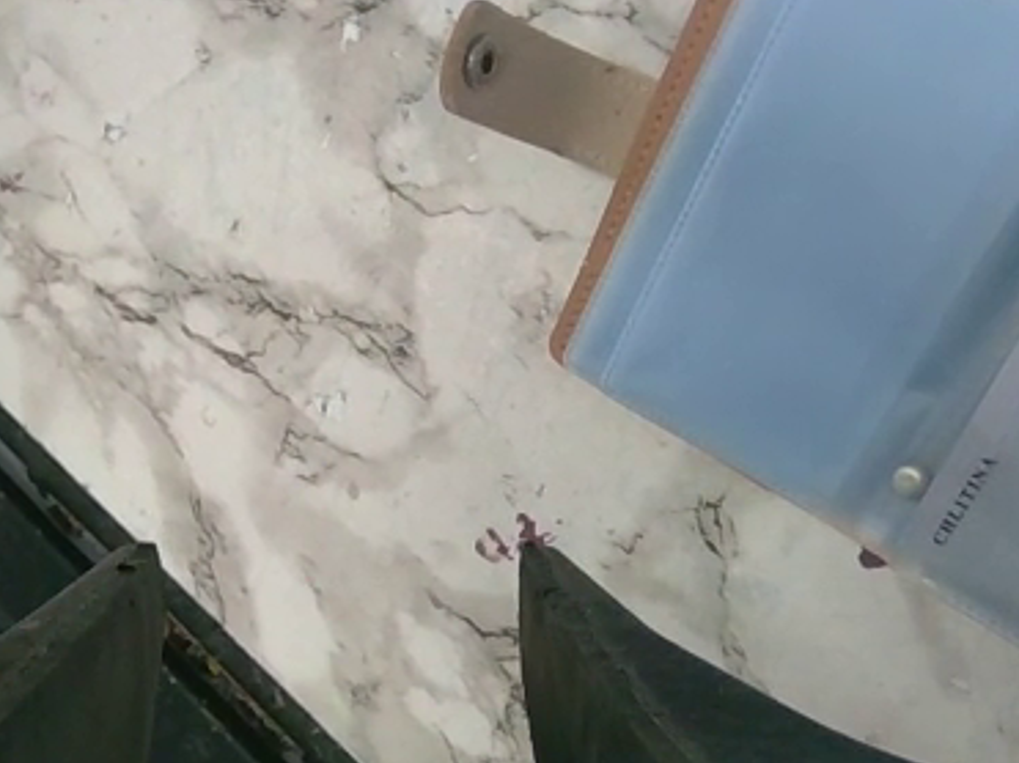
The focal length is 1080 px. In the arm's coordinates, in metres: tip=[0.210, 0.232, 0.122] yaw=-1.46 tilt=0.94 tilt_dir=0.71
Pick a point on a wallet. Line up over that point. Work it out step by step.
Wallet: pixel (924, 168)
Where the gripper would land: (666, 461)
Error right in the picture: about 0.052 m
Error up in the picture: about 0.058 m
Picture right, in the arm's axes = (cos(yaw), sin(yaw)) = (cos(-1.46), sin(-1.46)) = (0.111, -0.994)
Picture up, in the arm's axes = (-sin(yaw), cos(yaw)) = (0.994, 0.111)
Move = error right * picture right + error up * picture up = 0.052 * (0.111, -0.994) + 0.058 * (0.994, 0.111) = (0.063, -0.045) m
Target = tip + move = (0.210, 0.232) + (0.063, -0.045) = (0.273, 0.187) m
Length of the move = sqrt(0.063^2 + (-0.045)^2) = 0.077 m
Lined up before moving (within 0.02 m)? 0.077 >= 0.02, so no
